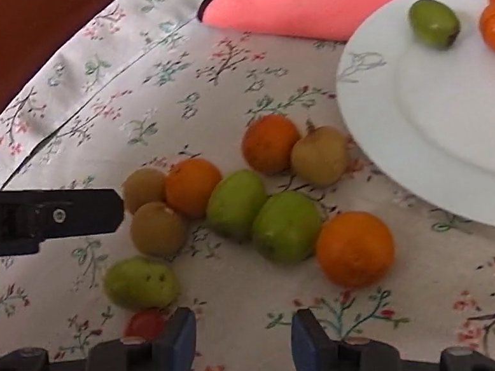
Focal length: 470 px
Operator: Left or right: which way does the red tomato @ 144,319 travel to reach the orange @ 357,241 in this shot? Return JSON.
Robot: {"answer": "right"}
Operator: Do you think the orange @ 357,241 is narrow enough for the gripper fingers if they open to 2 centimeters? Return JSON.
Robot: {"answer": false}
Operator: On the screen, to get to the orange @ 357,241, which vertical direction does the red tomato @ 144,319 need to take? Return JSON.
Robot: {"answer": "up"}
